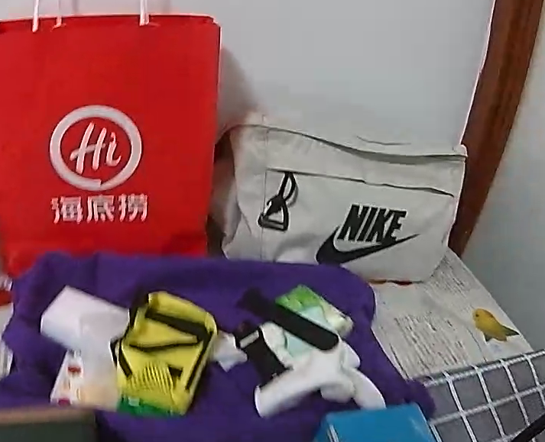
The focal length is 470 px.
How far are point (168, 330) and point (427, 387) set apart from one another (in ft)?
0.86

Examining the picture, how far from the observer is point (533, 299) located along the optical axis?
0.70m

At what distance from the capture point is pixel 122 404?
0.33 m

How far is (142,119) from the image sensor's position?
413 mm

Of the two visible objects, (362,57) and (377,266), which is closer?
(377,266)

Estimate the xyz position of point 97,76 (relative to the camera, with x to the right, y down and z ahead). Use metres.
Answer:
(-0.144, -0.132, 0.380)

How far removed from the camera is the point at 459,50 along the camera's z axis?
68.0 centimetres

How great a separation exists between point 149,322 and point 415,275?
36.9 cm

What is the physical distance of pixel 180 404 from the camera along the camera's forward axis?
33.0 cm

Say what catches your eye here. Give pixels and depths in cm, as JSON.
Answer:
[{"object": "red paper bag", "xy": [92, 131], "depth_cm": 40.3}, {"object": "green tissue pack", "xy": [313, 311], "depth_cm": 45.5}, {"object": "yellow pouch", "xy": [164, 353], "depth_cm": 36.7}, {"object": "grey Nike bag", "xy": [351, 204], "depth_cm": 52.9}]

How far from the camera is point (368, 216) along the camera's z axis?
1.767 feet

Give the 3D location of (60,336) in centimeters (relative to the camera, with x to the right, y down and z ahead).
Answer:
(-18.0, 9.6, 36.3)

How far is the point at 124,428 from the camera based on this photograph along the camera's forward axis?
0.978 ft

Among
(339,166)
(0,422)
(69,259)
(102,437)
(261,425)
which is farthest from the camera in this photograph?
(339,166)

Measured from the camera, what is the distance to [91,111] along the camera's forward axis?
393 mm

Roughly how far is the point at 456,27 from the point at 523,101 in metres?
0.16

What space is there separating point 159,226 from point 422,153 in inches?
13.18

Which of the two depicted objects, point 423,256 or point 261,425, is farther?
point 423,256
